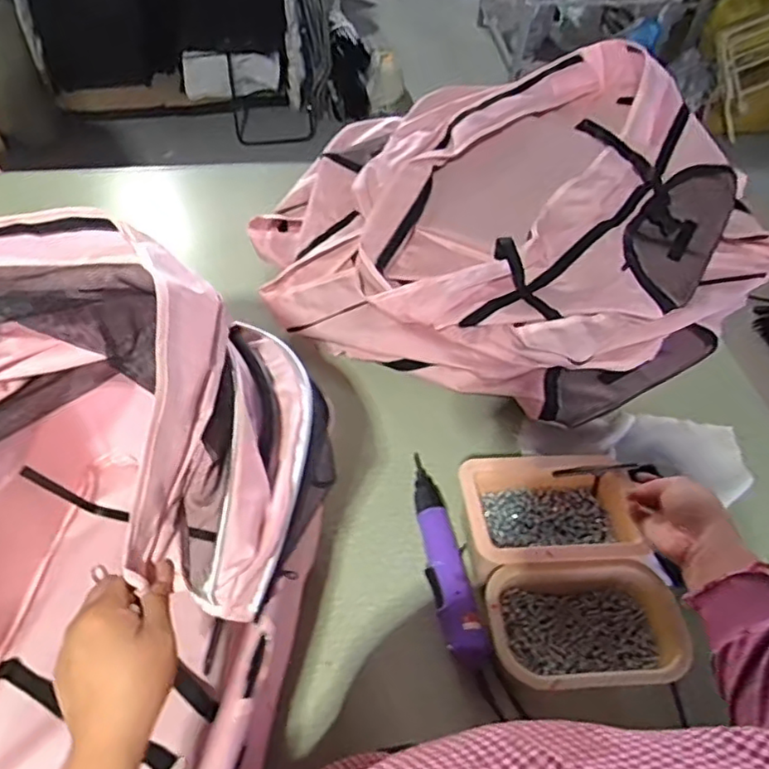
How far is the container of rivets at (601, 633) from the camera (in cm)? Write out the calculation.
Edge pixels: (490, 633), (685, 621)
Physical size ~ 21.4 cm
Size in the image = sqrt((685 - 490)**2 + (633 - 621)**2) = 195 px
Focal length ~ 640 px
Distance = focal length * physical size / size in the image = 640 * 21.4 / 195 = 70.2 cm
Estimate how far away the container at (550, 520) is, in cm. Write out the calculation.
Edge pixels: (459, 483), (652, 468)
Physical size ~ 23.2 cm
Size in the image = sqrt((652 - 459)**2 + (483 - 468)**2) = 194 px
Distance = focal length * physical size / size in the image = 640 * 23.2 / 194 = 76.5 cm
